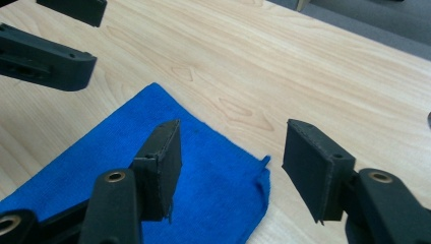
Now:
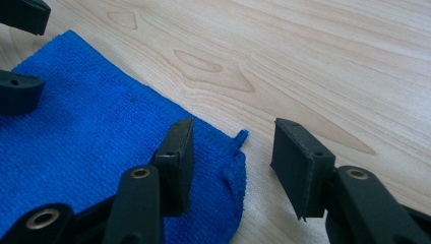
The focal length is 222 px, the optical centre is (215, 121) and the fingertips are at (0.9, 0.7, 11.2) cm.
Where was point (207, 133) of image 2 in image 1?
[245, 156]
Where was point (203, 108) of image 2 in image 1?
[240, 139]
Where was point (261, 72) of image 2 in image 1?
[278, 118]
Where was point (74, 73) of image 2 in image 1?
[159, 111]
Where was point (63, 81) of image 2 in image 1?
[152, 116]
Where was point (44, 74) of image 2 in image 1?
[141, 111]
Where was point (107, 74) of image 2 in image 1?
[178, 113]
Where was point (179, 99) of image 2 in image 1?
[224, 132]
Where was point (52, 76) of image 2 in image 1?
[146, 113]
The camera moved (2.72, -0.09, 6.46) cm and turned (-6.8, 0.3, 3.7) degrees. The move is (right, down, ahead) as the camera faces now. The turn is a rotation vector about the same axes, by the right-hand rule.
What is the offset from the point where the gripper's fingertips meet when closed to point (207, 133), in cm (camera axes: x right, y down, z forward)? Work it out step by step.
Same point in image 1: (245, 156)
Lens distortion: small
With the camera's turn undone = (245, 156) rotated by (6.8, -0.3, -3.7) degrees = (245, 127)
Disparity in x = 245 - 207 = 38 px
Pixels from centre = 245 - 215 = 30 px
Depth = (focal length * move right - pixels from centre * move ahead) / disparity = (222 * 2.72 - 30 * 6.46) / 38 = (603.84 - 193.8) / 38 = 410.04 / 38 = 10.8 cm
Right of the camera = (x - centre x) * depth / focal length = (207 - 215) * 10.8 / 222 = -0.4 cm
Down from the camera = (y - centre y) * depth / focal length = (133 - 121) * 10.8 / 222 = 0.6 cm
Offset = (right, down, depth) - fingertips = (-0.4, 0.6, 10.8) - (0.9, 0.7, 11.2) = (-1.3, -0.1, -0.4) cm
Between the fingers? yes
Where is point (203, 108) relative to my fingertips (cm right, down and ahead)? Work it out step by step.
Same point in image 1: (240, 139)
Lens distortion: small
With the camera's turn undone = (240, 139) rotated by (6.8, -0.3, -3.7) degrees = (239, 111)
Disparity in x = 239 - 203 = 36 px
Pixels from centre = 239 - 215 = 24 px
Depth = (focal length * move right - pixels from centre * move ahead) / disparity = (222 * 2.72 - 24 * 6.46) / 36 = (603.84 - 155.04) / 36 = 448.8 / 36 = 12.5 cm
Right of the camera = (x - centre x) * depth / focal length = (203 - 215) * 12.5 / 222 = -0.7 cm
Down from the camera = (y - centre y) * depth / focal length = (108 - 121) * 12.5 / 222 = -0.7 cm
Offset = (right, down, depth) - fingertips = (-0.7, -0.7, 12.5) - (0.9, 0.7, 11.2) = (-1.6, -1.4, 1.3) cm
Between the fingers? no
